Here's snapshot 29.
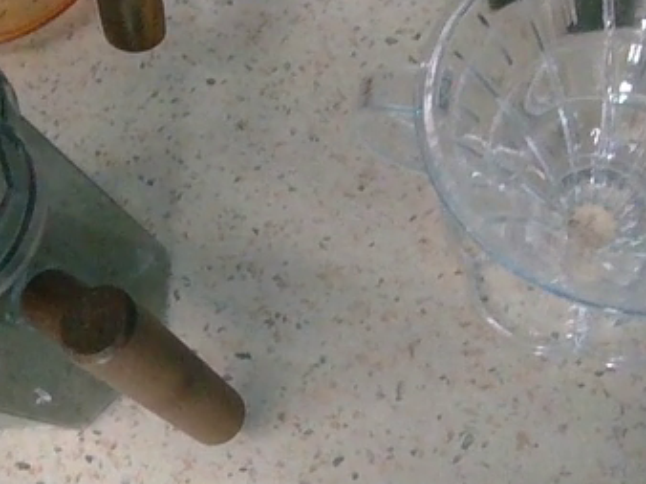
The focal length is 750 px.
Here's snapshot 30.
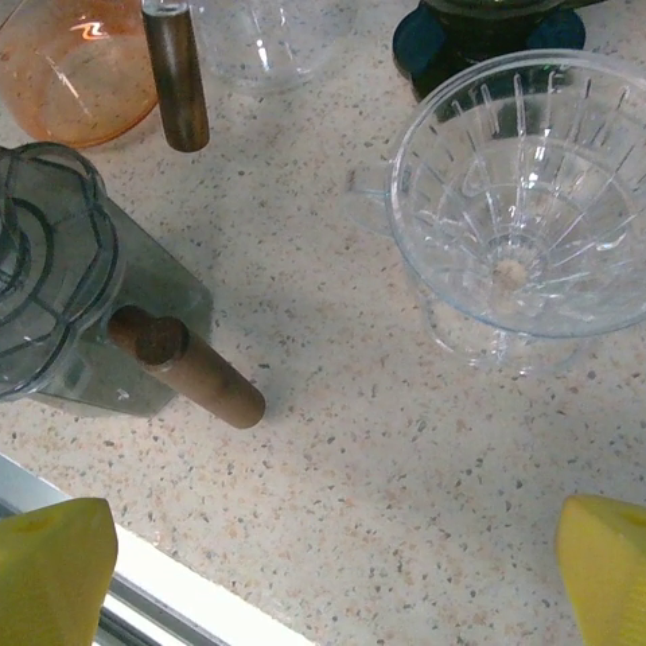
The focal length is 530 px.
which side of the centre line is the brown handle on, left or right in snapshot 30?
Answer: Left
